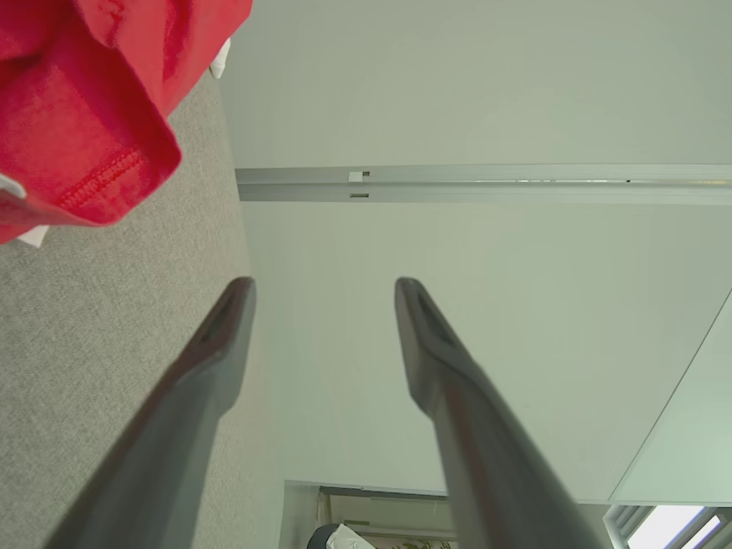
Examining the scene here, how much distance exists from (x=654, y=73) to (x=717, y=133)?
5.97 inches

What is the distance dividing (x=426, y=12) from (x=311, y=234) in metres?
0.412

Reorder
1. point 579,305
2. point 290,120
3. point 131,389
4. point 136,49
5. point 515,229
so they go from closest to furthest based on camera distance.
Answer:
point 136,49
point 131,389
point 290,120
point 515,229
point 579,305

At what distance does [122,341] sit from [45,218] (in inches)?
4.58

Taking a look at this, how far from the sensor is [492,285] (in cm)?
85.4

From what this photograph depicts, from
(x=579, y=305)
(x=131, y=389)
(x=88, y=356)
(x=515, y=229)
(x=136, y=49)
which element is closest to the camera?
(x=136, y=49)

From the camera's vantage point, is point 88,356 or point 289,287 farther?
point 289,287

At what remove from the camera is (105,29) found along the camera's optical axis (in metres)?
0.103

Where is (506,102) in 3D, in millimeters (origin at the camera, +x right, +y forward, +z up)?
(216, 660, 269)

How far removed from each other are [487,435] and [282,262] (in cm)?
78.9

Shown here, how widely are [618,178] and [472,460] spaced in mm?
798

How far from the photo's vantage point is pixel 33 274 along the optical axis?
141 millimetres

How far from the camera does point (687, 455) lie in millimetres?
1136

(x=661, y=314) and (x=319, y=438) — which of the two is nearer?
(x=661, y=314)

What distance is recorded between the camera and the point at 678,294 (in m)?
0.857

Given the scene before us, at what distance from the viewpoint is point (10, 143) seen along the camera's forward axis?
4.04 inches

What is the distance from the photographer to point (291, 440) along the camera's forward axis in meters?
1.133

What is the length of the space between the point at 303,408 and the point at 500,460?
1068 millimetres

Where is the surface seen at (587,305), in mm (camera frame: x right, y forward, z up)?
(439, 876, -62)

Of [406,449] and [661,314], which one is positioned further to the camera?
[406,449]

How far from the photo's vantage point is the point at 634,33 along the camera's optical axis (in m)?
0.606

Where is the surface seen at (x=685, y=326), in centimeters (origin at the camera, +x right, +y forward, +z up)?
(64.6, 90.0, -10.6)

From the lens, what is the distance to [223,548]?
35.3 cm
